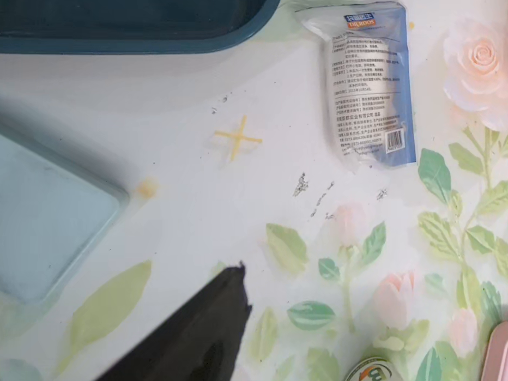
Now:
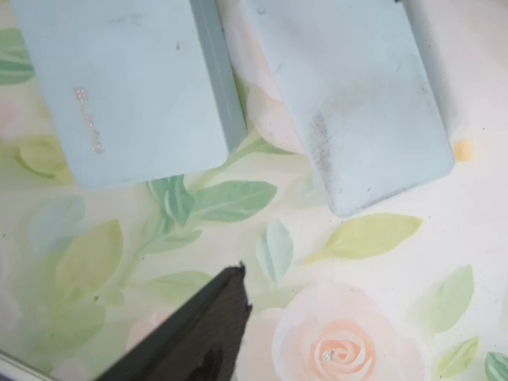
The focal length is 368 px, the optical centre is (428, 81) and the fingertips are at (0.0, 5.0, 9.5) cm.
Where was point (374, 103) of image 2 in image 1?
[5, 204]
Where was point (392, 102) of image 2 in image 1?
[22, 192]
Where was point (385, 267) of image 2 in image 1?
[142, 318]
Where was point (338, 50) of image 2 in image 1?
out of view
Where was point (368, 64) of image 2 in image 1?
out of view
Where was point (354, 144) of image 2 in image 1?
[8, 243]
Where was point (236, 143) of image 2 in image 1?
out of view
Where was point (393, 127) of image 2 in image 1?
[41, 209]
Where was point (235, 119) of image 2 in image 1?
out of view
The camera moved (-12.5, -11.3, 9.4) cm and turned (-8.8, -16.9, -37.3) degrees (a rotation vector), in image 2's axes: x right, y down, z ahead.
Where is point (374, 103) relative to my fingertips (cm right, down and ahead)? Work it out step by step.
In image 1: (5, 204)
Lens distortion: small
Corrected for the turn = (5, 204) rotated by (8.8, 16.9, 37.3) degrees = (214, -61)
Disparity in y = -61 - 103 = -164 px
Pixels from centre = -61 - 81 = -142 px
Depth = (focal length * move down - pixels from centre * move ahead) / disparity = (368 * (-11.3) - (-142) * 9.4) / (-164) = (-4158.4 - (-1334.8)) / (-164) = -2823.6 / (-164) = 17.2 cm
Right of the camera = (x - centre x) * depth / focal length = (374 - 428) * 17.2 / 368 = -2.5 cm
Down from the camera = (y - centre y) * depth / focal length = (103 - 81) * 17.2 / 368 = 1.0 cm
Offset = (right, down, depth) - fingertips = (-2.5, 1.0, 17.2) - (0.0, 5.0, 9.5) = (-2.5, -4.0, 7.7) cm
If I closed now, would that point be between the fingertips? no
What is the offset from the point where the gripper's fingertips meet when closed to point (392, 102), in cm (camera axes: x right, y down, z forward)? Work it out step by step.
In image 1: (22, 192)
Lens distortion: small
Corrected for the turn = (22, 192) rotated by (8.8, 16.9, 37.3) degrees = (227, -62)
Disparity in x = 227 - 392 = -165 px
Pixels from centre = 227 - 428 = -201 px
Depth = (focal length * move right - pixels from centre * move ahead) / disparity = (368 * (-12.5) - (-201) * 9.4) / (-165) = (-4600 - (-1889.4)) / (-165) = -2710.6 / (-165) = 16.4 cm
Right of the camera = (x - centre x) * depth / focal length = (392 - 428) * 16.4 / 368 = -1.6 cm
Down from the camera = (y - centre y) * depth / focal length = (102 - 81) * 16.4 / 368 = 0.9 cm
Offset = (right, down, depth) - fingertips = (-1.6, 0.9, 16.4) - (0.0, 5.0, 9.5) = (-1.6, -4.1, 6.9) cm
If I closed now, would that point be between the fingertips? no
